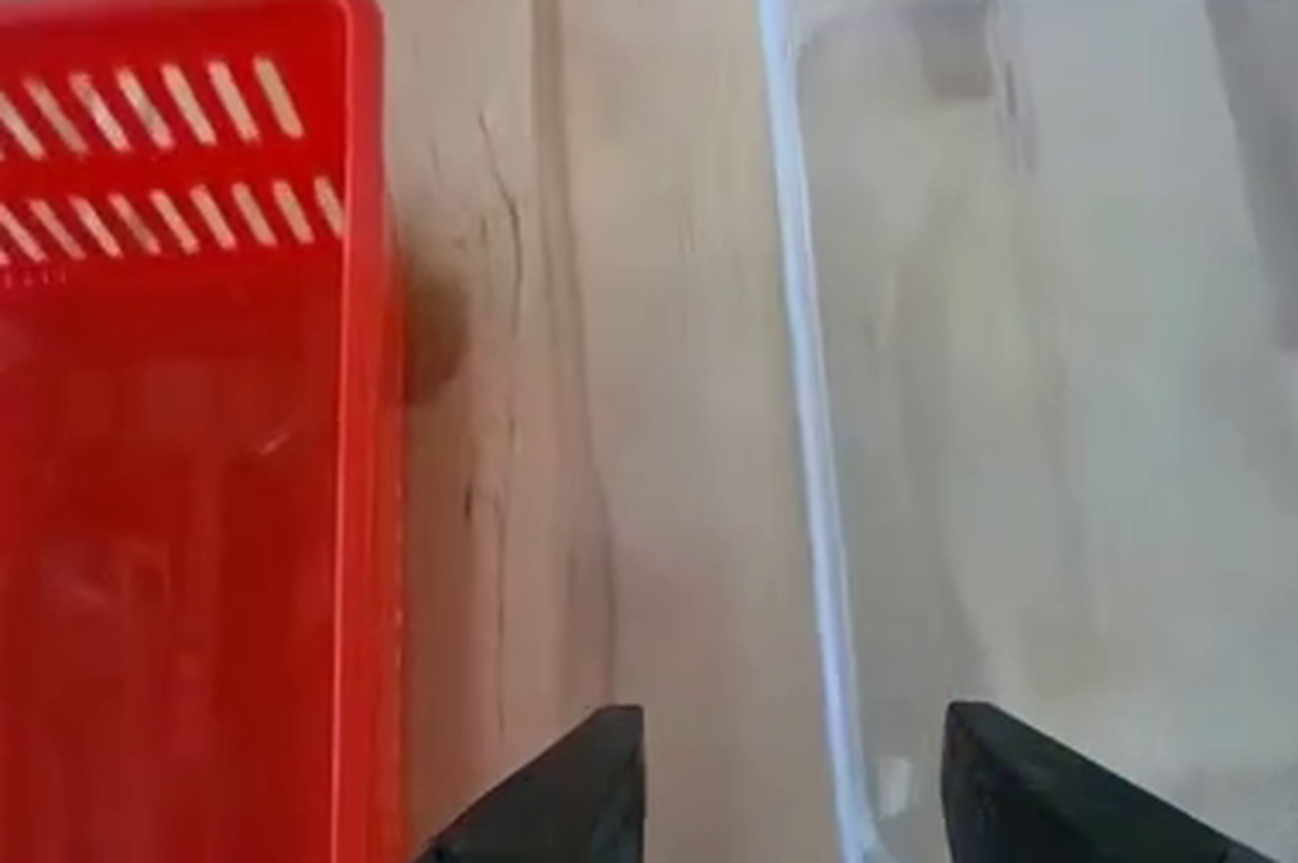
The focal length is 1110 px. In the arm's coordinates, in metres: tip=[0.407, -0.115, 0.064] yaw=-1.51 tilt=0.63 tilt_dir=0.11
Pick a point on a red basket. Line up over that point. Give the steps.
Red basket: at (18, 494)
Where the gripper would land: (789, 812)
Error right in the image ≈ -0.138 m
Error up in the image ≈ 0.055 m
Image right, in the arm's axes = (cos(yaw), sin(yaw)) = (cos(-1.51), sin(-1.51)) = (0.061, -0.998)
Image up, in the arm's axes = (-sin(yaw), cos(yaw)) = (0.998, 0.061)
Move = error right × image right + error up × image up = -0.138 × (0.061, -0.998) + 0.055 × (0.998, 0.061) = (0.046, 0.141) m
New position = tip + move = (0.407, -0.115) + (0.046, 0.141) = (0.453, 0.026) m
Length of the move = √(0.046² + 0.141²) = 0.148 m
Lined up before the move (within 0.02 m)? 0.148 ≥ 0.02, so no
